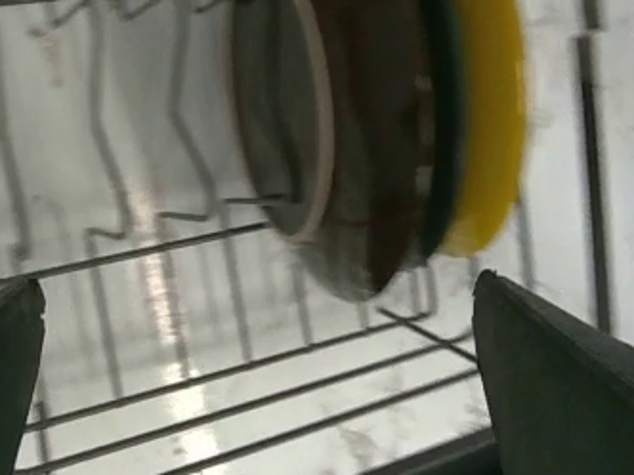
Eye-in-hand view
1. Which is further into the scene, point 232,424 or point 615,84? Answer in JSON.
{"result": "point 615,84"}
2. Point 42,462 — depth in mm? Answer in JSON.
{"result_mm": 321}
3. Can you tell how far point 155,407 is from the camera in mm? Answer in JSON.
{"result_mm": 342}
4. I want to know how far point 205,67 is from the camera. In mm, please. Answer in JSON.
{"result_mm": 339}
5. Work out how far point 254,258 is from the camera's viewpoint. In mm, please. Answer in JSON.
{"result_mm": 359}
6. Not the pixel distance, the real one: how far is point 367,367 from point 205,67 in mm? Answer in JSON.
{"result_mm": 173}
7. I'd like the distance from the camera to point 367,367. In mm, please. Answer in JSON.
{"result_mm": 392}
